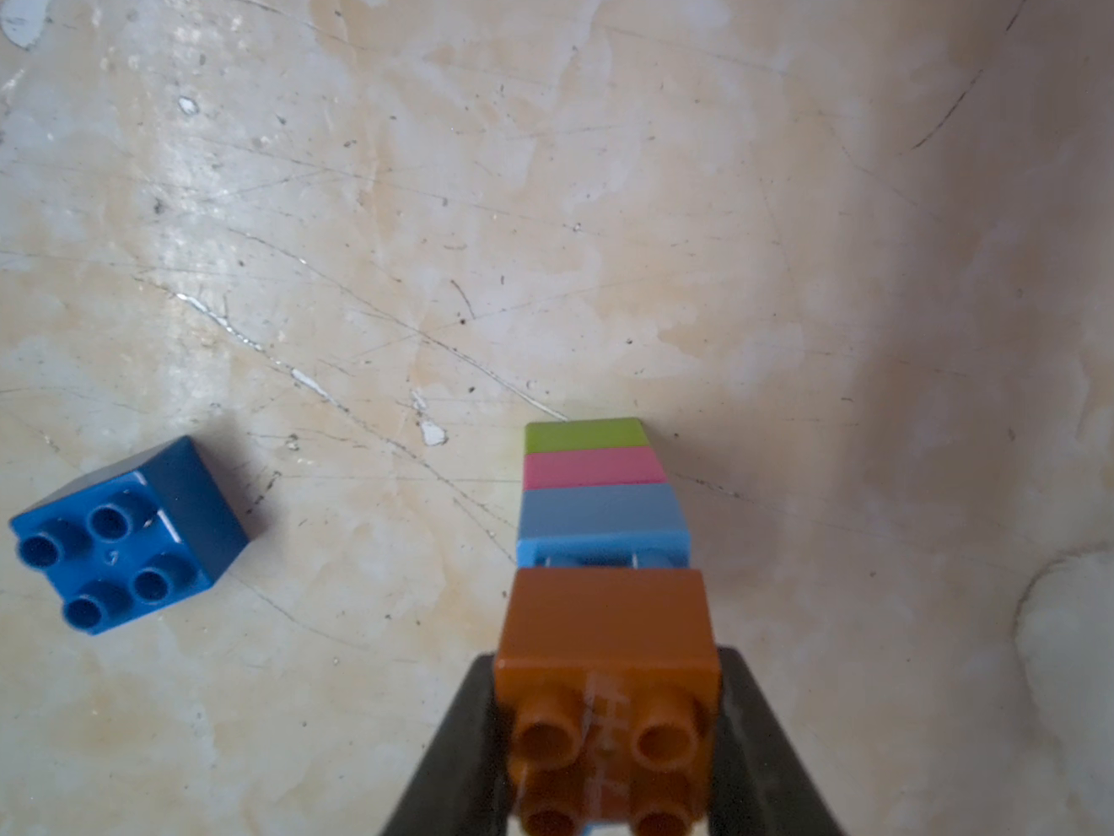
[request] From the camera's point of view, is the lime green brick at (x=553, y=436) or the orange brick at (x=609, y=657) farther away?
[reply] The lime green brick
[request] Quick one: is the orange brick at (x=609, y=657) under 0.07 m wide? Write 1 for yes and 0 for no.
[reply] 1
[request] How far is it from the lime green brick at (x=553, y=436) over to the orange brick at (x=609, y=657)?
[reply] 7.1 cm
